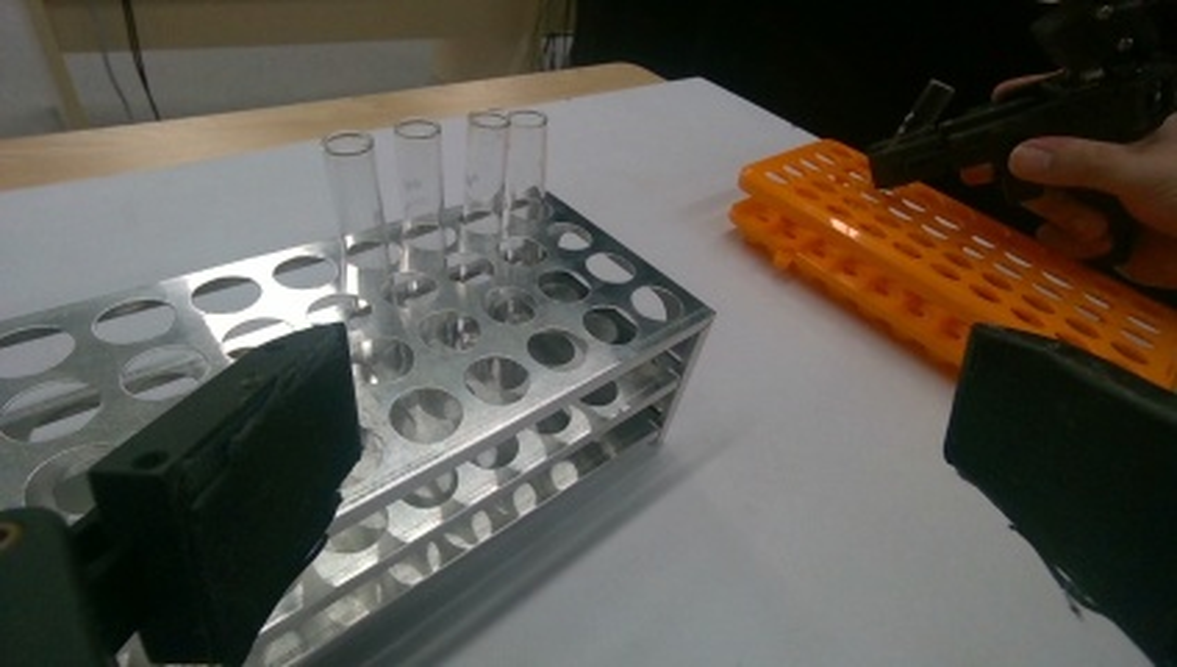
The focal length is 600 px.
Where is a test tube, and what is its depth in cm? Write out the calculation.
Position in the image: (415, 132)
Edges: (418, 120), (422, 273)
Apparent size = √((422 − 418)² + (273 − 120)²) = 153 px
Actual size ≈ 5.0 cm
Depth = focal length × actual size / apparent size = 600 × 5.0 / 153 = 19.6 cm
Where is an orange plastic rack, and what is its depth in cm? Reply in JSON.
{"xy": [936, 270], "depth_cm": 33.4}
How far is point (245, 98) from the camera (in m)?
1.83
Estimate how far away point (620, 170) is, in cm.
45.5
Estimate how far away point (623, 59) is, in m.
1.44
